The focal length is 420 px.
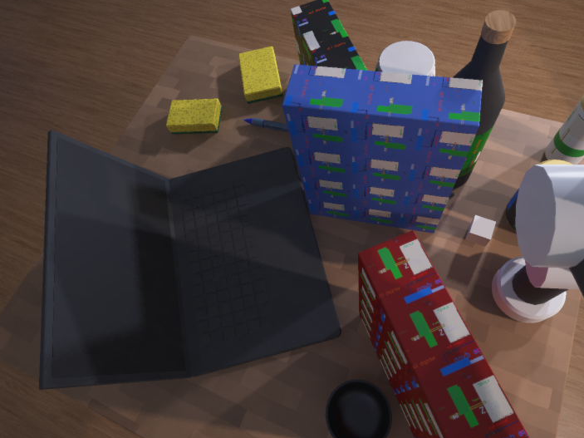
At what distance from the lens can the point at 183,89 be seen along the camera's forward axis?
850 mm

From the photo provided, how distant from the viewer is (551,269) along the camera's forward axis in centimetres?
43.4

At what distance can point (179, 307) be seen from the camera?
0.648 meters

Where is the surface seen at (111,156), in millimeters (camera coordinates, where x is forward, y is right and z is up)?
(661, -279, 97)

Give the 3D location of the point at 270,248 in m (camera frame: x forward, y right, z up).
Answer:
(0.671, -0.034, -0.046)

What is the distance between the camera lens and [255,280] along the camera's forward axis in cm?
65.3

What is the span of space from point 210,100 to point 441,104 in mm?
494

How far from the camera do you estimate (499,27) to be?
41.8cm

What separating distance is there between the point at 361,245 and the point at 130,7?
230.4 centimetres

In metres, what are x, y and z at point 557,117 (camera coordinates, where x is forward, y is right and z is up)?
(1.685, 1.090, 0.415)

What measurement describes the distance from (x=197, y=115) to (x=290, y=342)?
0.441m

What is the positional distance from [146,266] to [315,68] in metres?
0.374

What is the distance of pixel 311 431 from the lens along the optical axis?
56.9 centimetres

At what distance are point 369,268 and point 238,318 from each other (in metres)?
0.326

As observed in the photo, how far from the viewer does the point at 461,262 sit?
24.75 inches

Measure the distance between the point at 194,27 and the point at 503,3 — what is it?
5.050 feet

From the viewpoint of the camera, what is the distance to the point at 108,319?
538 millimetres

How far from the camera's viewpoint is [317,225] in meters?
0.688

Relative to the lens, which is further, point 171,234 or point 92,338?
point 171,234
